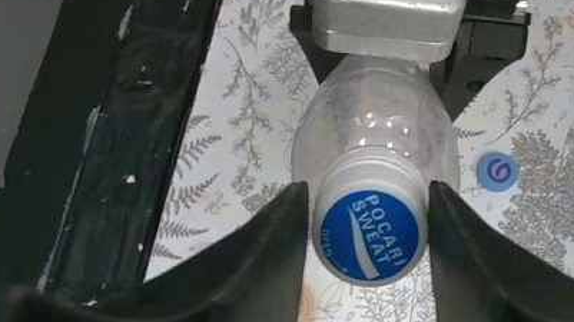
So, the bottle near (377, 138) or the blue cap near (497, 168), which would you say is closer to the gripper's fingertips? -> bottle
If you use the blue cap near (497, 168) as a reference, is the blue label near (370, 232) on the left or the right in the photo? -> left
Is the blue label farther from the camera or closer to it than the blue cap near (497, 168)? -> closer
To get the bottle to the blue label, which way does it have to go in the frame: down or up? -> down
